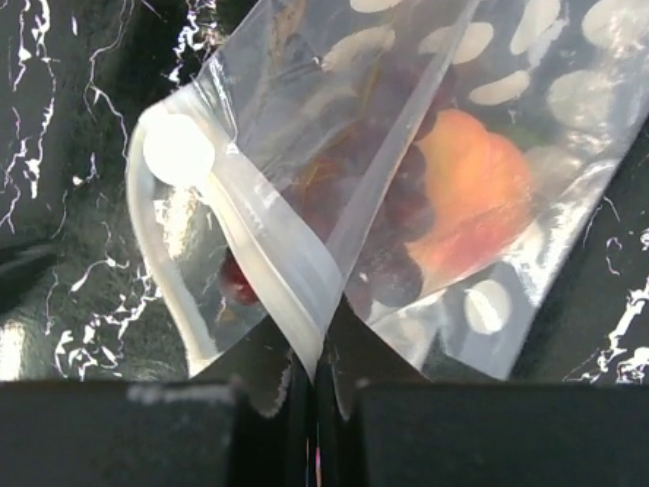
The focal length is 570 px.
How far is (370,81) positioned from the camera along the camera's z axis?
312 millimetres

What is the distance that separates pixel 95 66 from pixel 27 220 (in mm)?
118

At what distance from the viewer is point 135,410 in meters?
0.033

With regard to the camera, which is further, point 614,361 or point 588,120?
point 614,361

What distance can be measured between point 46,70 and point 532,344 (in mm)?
340

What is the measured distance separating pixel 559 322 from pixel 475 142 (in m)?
0.121

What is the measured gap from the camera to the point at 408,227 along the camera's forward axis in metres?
0.331

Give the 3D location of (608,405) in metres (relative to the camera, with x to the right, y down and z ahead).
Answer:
(0.016, 0.009, 0.034)

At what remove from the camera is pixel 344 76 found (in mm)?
313

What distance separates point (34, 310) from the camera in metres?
0.402

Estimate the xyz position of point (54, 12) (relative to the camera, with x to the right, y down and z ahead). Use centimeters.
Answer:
(-15.9, -13.6, 32.6)

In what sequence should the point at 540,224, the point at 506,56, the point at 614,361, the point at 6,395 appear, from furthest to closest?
1. the point at 614,361
2. the point at 540,224
3. the point at 506,56
4. the point at 6,395

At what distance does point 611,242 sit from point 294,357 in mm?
286

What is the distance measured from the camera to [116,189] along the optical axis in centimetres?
36.0

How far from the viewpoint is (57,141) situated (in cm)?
35.4

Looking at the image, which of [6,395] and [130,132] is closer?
[6,395]

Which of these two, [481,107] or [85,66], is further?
[85,66]

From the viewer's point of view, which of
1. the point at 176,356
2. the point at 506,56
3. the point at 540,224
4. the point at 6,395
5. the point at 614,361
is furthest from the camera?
the point at 176,356

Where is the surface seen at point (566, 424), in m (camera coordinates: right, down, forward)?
(0.014, 0.010, 0.033)

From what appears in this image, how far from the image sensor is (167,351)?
396 mm

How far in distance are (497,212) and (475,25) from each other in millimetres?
103

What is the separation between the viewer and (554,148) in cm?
31.1

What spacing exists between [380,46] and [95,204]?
20.5 centimetres
